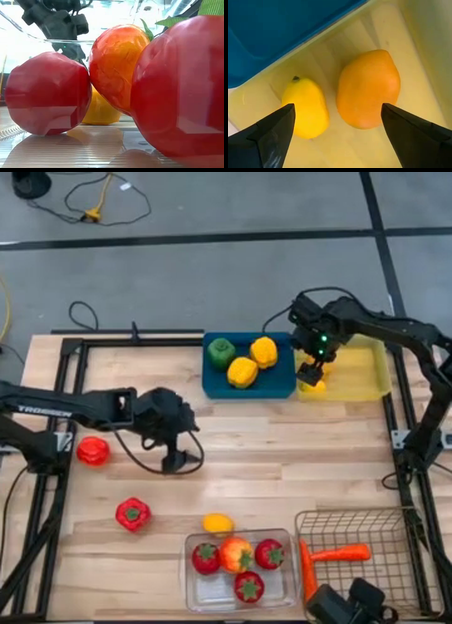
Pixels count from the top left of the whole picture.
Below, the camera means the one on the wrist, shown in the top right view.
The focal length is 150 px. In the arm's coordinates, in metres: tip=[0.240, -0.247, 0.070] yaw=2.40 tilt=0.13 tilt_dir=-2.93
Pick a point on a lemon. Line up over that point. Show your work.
Lemon: at (305, 107)
Where the gripper would land: (334, 98)
Error right in the picture: about -0.026 m
Error up in the picture: about -0.010 m
Picture right, in the arm's axes = (cos(yaw), sin(yaw)) = (cos(2.40), sin(2.40)) = (-0.737, 0.675)
Picture up, in the arm's axes = (-sin(yaw), cos(yaw)) = (-0.675, -0.737)
Move = error right * picture right + error up * picture up = -0.026 * (-0.737, 0.675) + (-0.010) * (-0.675, -0.737) = (0.026, -0.010) m
Goal = tip + move = (0.240, -0.247) + (0.026, -0.010) = (0.266, -0.257) m
Length of the move = sqrt(0.026^2 + (-0.010)^2) = 0.028 m
Lined up before moving (within 0.02 m)? 0.028 >= 0.02, so no
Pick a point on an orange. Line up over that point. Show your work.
Orange: at (368, 88)
Where the gripper would land: (334, 98)
Error right in the picture: about 0.026 m
Error up in the picture: about 0.012 m
Picture right, in the arm's axes = (cos(yaw), sin(yaw)) = (cos(2.40), sin(2.40)) = (-0.737, 0.675)
Picture up, in the arm's axes = (-sin(yaw), cos(yaw)) = (-0.675, -0.737)
Move = error right * picture right + error up * picture up = 0.026 * (-0.737, 0.675) + 0.012 * (-0.675, -0.737) = (-0.027, 0.009) m
Goal = tip + move = (0.240, -0.247) + (-0.027, 0.009) = (0.213, -0.238) m
Length of the move = sqrt((-0.027)^2 + 0.009^2) = 0.028 m
Lined up before moving (within 0.02 m)? 0.028 >= 0.02, so no
